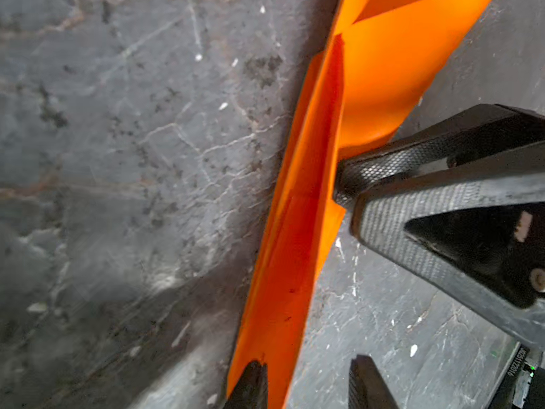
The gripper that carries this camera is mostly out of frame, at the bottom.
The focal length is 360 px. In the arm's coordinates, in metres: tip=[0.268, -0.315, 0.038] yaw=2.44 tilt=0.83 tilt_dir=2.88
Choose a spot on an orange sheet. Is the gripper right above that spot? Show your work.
Orange sheet: at (411, 8)
Where the gripper would land: (261, 352)
Gap right in the picture: about 0.060 m
Gap up in the picture: about 0.101 m
Picture right, in the arm's axes = (cos(yaw), sin(yaw)) = (cos(2.44), sin(2.44)) = (-0.764, 0.645)
Picture up, in the arm's axes = (-sin(yaw), cos(yaw)) = (-0.645, -0.764)
Move = gap right * picture right + gap up * picture up = 0.060 * (-0.764, 0.645) + 0.101 * (-0.645, -0.764) = (-0.111, -0.038) m
Goal = tip + move = (0.268, -0.315) + (-0.111, -0.038) = (0.157, -0.353) m
Distance to move = sqrt((-0.111)^2 + (-0.038)^2) = 0.117 m
Lined up (within 0.02 m)? 0.117 >= 0.02, so no
